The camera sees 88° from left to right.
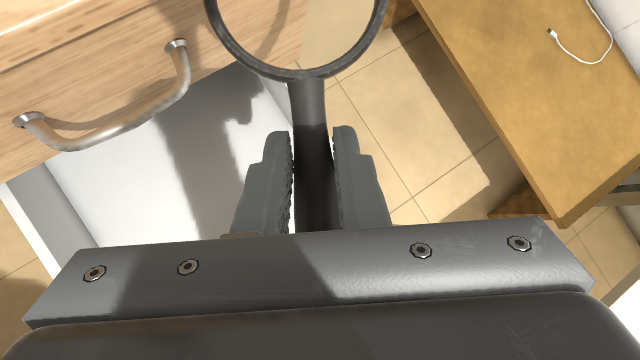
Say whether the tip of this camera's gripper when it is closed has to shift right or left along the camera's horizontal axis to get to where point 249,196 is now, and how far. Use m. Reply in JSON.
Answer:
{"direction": "left", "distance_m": 0.021}

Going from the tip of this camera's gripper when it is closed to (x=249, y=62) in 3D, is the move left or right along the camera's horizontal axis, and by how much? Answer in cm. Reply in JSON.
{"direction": "left", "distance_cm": 2.8}

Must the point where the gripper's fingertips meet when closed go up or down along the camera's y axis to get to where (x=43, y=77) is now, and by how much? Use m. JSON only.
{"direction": "up", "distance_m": 0.056}

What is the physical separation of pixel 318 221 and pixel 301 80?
0.216ft

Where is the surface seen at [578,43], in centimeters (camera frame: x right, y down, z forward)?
(63.3, -33.4, 81.3)

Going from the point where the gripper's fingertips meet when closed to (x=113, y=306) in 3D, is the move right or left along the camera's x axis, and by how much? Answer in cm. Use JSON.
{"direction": "left", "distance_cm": 3.7}

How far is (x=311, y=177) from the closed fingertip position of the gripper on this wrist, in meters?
0.017

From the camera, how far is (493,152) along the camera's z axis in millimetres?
1035

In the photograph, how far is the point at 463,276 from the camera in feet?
0.212

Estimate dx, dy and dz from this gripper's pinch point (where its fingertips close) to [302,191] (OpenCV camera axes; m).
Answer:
(-0.005, 0.022, -0.006)

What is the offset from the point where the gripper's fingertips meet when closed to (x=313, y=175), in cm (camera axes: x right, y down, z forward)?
(0.1, 1.4, -0.7)

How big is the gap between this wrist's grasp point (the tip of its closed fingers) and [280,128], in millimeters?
367

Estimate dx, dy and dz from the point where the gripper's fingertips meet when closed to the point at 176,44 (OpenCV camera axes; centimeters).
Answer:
(-11.8, -9.8, 11.8)

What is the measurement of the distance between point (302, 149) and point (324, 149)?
0.010 metres

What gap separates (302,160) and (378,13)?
0.244 feet

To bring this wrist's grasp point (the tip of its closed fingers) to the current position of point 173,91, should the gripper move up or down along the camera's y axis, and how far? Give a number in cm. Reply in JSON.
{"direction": "up", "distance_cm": 5.8}

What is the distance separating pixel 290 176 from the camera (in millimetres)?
146

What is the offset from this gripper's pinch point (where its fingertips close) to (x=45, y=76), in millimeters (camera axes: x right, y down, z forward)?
(-189, -56, 70)

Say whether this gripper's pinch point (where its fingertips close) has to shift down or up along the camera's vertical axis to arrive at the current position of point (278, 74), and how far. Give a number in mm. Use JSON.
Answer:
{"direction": "up", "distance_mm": 31}

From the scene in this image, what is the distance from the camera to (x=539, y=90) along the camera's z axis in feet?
2.554
